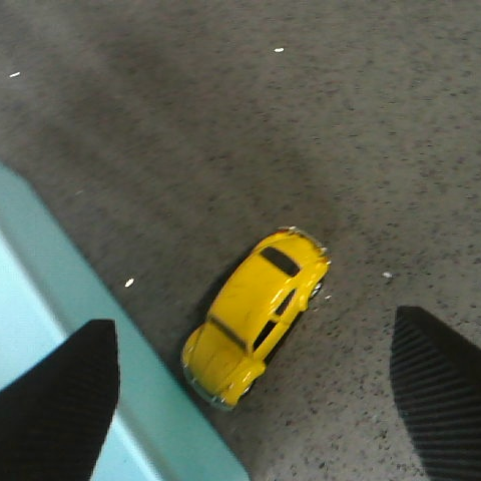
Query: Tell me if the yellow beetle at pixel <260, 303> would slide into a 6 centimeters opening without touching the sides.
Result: Yes.
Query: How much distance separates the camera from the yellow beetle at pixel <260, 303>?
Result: 27.9 centimeters.
